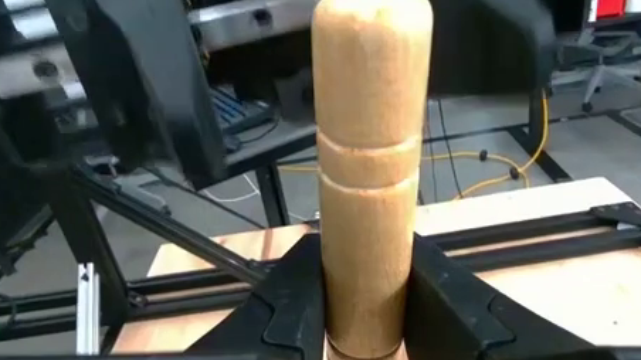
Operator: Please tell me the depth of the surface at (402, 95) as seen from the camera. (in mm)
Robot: About 64 millimetres.
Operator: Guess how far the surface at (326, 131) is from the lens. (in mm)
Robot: 70 millimetres from the camera.
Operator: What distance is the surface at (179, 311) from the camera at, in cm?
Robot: The camera is 64.6 centimetres from the surface at (179, 311).
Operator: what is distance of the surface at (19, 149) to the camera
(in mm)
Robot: Roughly 134 millimetres from the viewpoint.
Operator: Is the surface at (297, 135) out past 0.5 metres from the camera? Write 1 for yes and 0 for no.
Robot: 1
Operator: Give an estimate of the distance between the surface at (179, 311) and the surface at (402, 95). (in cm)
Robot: Estimated: 64.8 centimetres.
